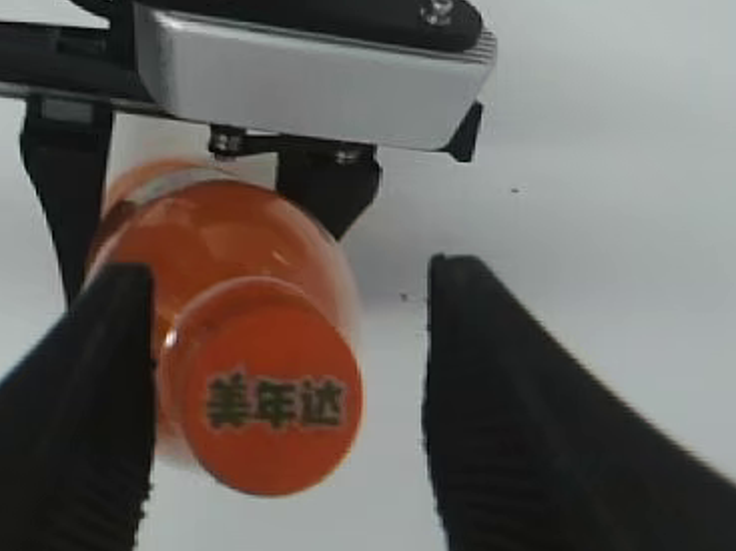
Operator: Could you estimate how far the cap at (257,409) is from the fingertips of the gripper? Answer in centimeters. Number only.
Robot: 4.3
